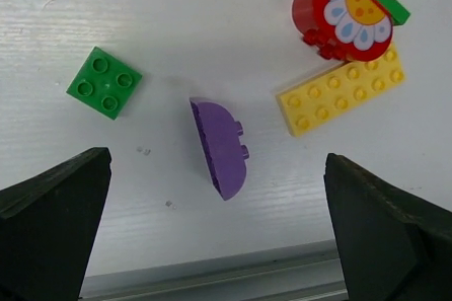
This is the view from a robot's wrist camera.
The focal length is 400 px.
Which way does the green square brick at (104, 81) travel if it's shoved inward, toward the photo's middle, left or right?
Right.
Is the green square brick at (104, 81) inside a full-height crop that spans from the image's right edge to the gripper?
No.
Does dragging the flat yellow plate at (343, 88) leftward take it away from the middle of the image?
No.
